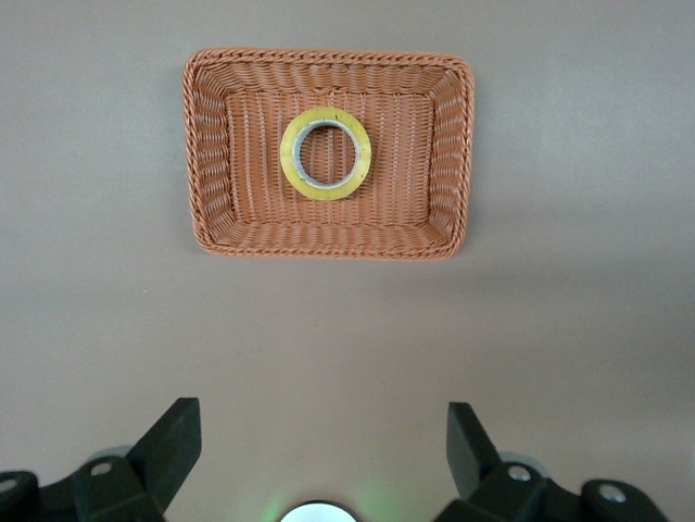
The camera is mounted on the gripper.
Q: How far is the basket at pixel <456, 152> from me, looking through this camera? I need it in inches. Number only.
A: 20.6
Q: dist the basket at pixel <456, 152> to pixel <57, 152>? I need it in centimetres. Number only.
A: 53.3
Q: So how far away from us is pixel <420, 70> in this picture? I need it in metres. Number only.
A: 0.506
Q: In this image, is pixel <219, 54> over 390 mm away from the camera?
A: Yep.
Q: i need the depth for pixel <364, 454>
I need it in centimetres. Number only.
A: 67.6
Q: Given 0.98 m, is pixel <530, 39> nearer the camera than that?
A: Yep.
